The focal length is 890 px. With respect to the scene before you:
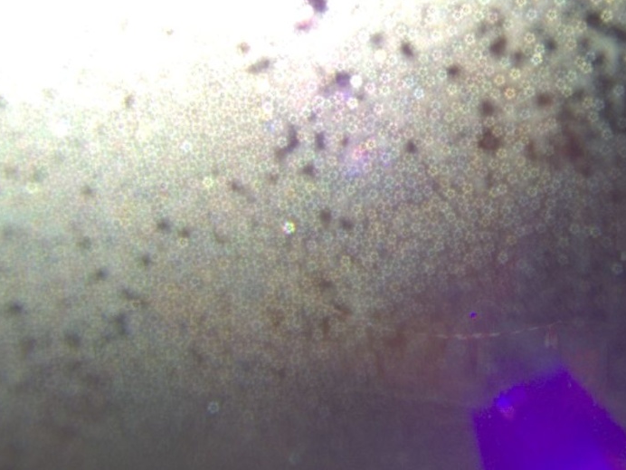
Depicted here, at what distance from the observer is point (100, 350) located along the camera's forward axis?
10.3m

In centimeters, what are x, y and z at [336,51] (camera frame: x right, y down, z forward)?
(48, -355, 1782)

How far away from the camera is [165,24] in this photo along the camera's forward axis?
17.2 meters

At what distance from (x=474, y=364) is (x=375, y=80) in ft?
41.1

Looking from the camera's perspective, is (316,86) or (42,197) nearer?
(42,197)

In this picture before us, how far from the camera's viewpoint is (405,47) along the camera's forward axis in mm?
17161

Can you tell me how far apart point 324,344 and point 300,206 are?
1159 centimetres

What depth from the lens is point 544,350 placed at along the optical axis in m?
7.62

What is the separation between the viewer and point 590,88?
18.3m

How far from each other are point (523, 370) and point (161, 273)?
500 centimetres

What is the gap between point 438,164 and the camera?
78.6 ft

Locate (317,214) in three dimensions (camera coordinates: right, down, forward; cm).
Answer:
(13, -50, 2203)

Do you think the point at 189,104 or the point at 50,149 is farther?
the point at 189,104

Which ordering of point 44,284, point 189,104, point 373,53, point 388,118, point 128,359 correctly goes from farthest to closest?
point 189,104, point 388,118, point 373,53, point 44,284, point 128,359

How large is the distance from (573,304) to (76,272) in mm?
6984

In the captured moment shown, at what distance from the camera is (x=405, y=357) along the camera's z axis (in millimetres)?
9115

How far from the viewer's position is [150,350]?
9.56 m

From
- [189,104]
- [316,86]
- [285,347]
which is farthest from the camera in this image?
[189,104]

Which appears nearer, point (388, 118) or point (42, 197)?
point (42, 197)

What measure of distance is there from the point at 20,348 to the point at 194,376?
2878 mm

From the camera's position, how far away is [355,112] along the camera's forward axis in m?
23.5

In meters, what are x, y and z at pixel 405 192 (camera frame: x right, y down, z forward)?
(2.62, -1.14, 24.62)

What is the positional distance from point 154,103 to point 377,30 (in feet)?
32.5
